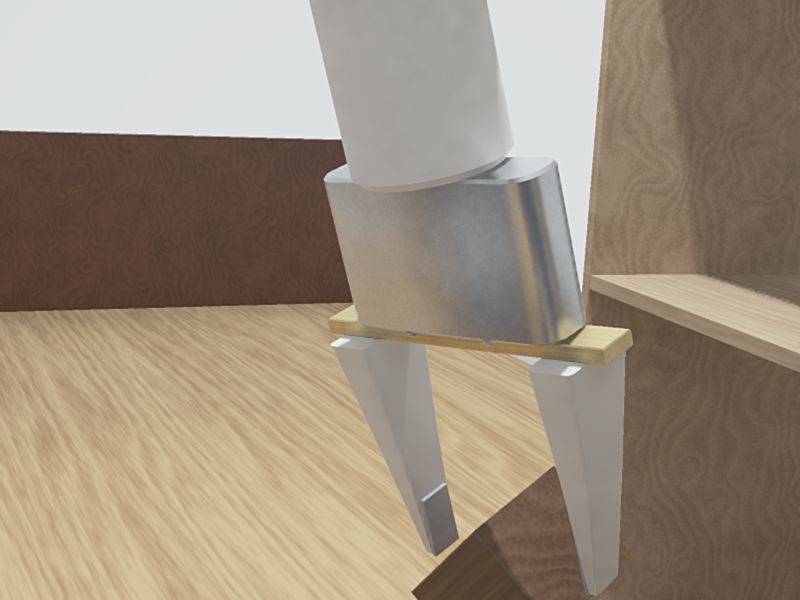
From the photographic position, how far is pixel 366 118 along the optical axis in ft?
1.366

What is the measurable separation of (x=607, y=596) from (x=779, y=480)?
0.115 metres

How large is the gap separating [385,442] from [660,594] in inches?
11.12

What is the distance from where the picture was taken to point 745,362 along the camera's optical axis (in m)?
0.706

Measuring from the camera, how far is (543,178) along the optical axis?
1.354ft

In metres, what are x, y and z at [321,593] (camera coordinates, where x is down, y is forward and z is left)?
(0.188, 0.862, 0.050)

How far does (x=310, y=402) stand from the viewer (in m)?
1.323

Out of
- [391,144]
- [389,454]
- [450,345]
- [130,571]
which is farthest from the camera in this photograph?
[130,571]

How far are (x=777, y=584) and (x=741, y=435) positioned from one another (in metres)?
0.093

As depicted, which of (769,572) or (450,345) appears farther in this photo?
(769,572)

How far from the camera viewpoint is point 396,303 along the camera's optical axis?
46.3cm

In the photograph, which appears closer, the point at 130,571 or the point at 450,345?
the point at 450,345

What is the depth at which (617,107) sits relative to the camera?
65.4cm

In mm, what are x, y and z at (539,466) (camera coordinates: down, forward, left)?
(143, 1157, -120)

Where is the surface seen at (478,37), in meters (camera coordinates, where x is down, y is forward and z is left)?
(-0.081, 0.414, -0.024)

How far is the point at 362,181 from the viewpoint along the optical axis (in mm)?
430

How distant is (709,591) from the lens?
727mm

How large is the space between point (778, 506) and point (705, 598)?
6.4cm

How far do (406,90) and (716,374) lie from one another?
1.153 feet

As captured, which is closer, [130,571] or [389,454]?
[389,454]

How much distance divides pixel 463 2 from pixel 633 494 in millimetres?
363

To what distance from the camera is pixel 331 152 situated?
1.802 meters

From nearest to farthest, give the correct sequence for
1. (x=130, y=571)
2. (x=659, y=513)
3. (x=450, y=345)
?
(x=450, y=345) < (x=659, y=513) < (x=130, y=571)
